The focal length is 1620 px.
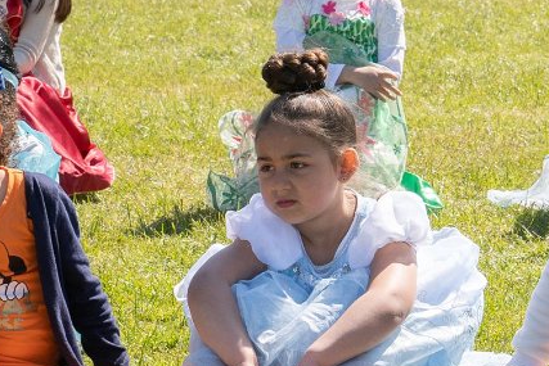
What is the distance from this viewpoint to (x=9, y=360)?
4.20 meters

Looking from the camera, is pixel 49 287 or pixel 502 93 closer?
pixel 49 287

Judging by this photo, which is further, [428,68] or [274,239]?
[428,68]

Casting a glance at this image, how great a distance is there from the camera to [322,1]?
6.00 m

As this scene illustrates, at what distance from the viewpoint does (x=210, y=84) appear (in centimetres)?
811

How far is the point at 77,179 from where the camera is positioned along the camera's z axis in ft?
20.5

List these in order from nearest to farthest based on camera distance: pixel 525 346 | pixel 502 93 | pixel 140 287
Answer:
pixel 525 346
pixel 140 287
pixel 502 93

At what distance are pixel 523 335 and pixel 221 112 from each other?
382cm

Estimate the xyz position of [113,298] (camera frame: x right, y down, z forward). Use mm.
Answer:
(-499, 359, 5078)

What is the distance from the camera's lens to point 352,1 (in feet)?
19.7

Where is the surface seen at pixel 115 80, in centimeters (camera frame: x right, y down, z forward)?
(-80, -52, 819)

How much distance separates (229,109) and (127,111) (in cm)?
47

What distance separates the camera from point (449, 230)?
4567 mm

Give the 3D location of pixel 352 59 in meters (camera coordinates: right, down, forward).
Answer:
(0.29, -0.46, 6.03)

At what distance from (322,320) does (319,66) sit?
67 cm

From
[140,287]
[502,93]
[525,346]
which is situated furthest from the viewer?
[502,93]

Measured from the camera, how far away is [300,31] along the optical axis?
19.8 feet

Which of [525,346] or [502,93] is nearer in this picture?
[525,346]

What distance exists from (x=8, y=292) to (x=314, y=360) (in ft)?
2.70

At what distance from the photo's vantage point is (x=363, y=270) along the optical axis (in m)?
4.24

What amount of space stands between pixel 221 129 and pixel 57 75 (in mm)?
893

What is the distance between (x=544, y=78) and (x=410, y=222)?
3.92m

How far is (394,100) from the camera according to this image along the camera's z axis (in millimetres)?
5965
